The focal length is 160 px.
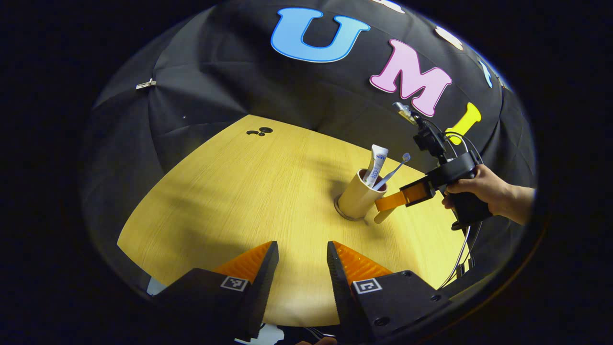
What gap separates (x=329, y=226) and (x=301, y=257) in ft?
0.331

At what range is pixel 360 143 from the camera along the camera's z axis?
691 mm

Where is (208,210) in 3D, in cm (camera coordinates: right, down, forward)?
(-19.3, 7.3, 25.3)

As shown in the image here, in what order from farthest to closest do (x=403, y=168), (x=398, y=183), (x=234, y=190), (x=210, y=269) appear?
(x=403, y=168) → (x=398, y=183) → (x=234, y=190) → (x=210, y=269)

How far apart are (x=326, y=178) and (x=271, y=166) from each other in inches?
6.37

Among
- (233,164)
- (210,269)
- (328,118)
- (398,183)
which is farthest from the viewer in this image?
(328,118)

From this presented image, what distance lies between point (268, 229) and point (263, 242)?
0.107 feet

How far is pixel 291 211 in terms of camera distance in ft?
1.046

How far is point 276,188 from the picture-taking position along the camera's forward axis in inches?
14.05

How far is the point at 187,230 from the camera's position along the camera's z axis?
0.663 ft

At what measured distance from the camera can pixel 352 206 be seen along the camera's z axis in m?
0.320

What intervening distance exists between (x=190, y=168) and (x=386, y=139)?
775 millimetres

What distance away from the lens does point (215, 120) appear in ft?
1.870

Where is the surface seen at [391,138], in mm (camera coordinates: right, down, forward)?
(405, -209, 629)

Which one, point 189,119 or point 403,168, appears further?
point 403,168

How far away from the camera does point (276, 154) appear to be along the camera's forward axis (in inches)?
18.44

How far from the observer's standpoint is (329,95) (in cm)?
52.5

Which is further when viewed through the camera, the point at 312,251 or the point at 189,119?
the point at 189,119

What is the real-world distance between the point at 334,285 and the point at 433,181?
0.780 ft

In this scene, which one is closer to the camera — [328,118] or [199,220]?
[199,220]

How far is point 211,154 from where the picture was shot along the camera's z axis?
37.8cm

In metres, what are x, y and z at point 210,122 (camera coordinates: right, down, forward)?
(-0.438, -0.287, 0.564)

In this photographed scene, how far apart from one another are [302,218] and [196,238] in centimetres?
21.8
